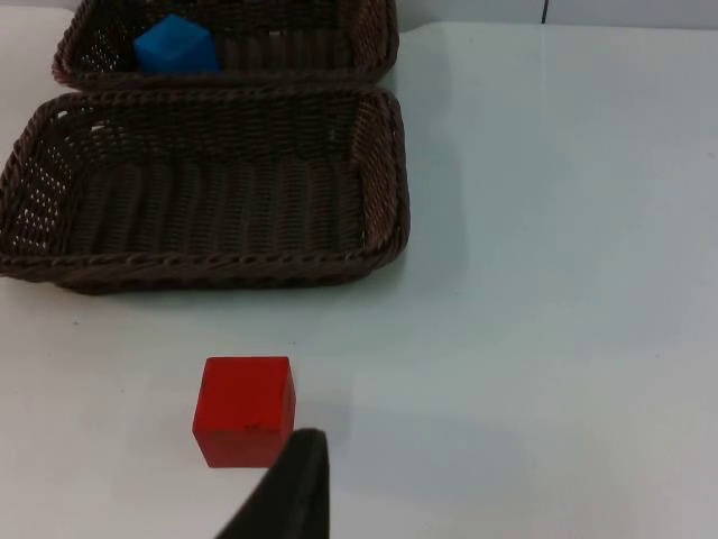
the blue cube at x=175, y=45 distance from viewpoint - 58 centimetres.
the red cube at x=242, y=427 - width - 6 centimetres.
